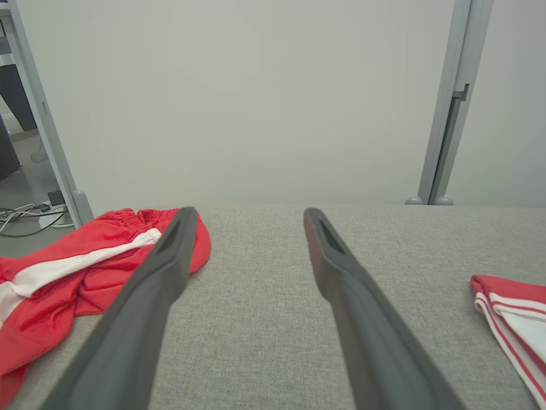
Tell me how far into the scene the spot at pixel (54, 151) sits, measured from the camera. 81.8 cm
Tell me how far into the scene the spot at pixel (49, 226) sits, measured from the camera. 109.9 cm
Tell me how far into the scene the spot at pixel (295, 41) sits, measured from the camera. 57.1 cm
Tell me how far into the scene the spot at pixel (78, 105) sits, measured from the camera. 69.4 cm
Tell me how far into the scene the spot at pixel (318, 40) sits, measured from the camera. 56.5 cm
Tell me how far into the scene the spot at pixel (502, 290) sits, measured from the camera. 23.4 cm
